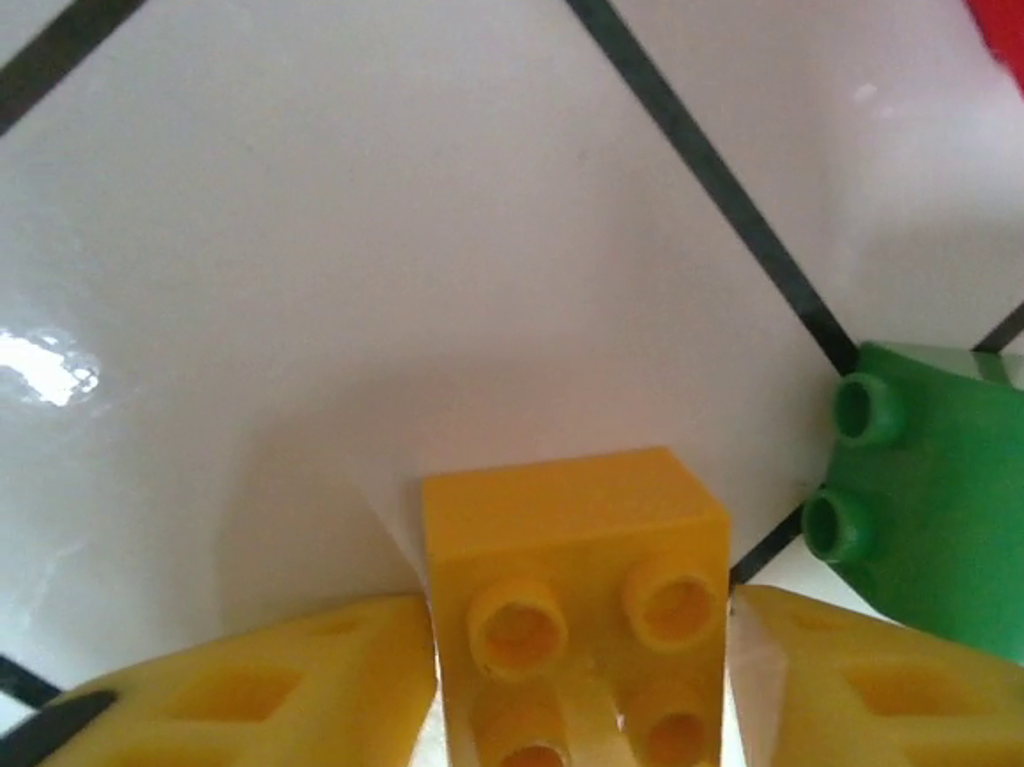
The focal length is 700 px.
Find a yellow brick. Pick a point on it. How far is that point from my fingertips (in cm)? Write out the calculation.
Where the fingertips would meet: at (573, 617), depth ~ 9.4 cm
Yellow brick: at (579, 569), depth ~ 7.2 cm
Ahead = object depth - fingertip depth = 7.2 - 9.4 = -2.2 cm
Right of the fingertips ~ 0.0 cm
Down from the fingertips ~ -1.3 cm
Total distance = sqrt(ahead**2 + right**2 + down**2) = sqrt((-2.2)**2 + 0.0**2 + (-1.3)**2) = 2.6 cm
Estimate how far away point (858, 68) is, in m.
0.082
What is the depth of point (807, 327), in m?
0.089
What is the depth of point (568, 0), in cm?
7.3
